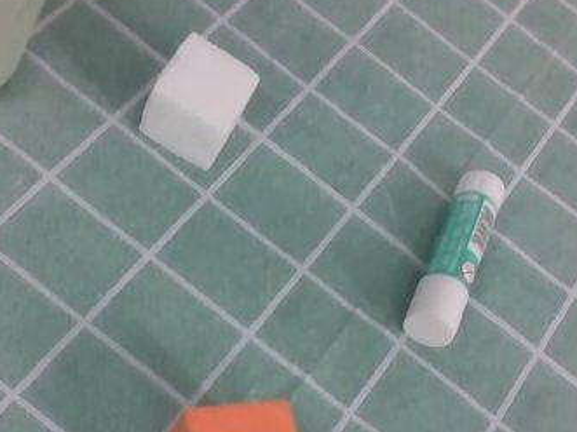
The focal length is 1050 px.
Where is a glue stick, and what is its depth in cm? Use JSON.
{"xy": [438, 305], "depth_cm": 41.2}
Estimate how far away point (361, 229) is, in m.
0.443
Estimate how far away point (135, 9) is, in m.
0.458
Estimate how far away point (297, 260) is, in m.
0.425
